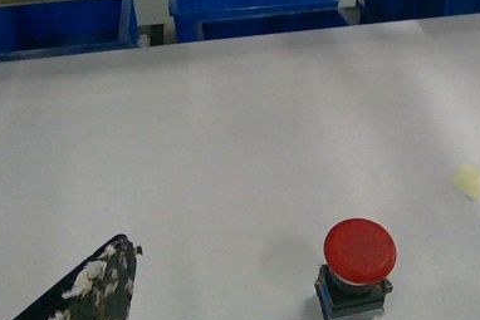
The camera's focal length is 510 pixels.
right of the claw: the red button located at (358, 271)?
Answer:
Yes.
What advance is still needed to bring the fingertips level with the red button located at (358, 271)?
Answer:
Close to 4.3 inches.
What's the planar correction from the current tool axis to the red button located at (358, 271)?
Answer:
Shift 0.8 inches to the right and 4.7 inches down.
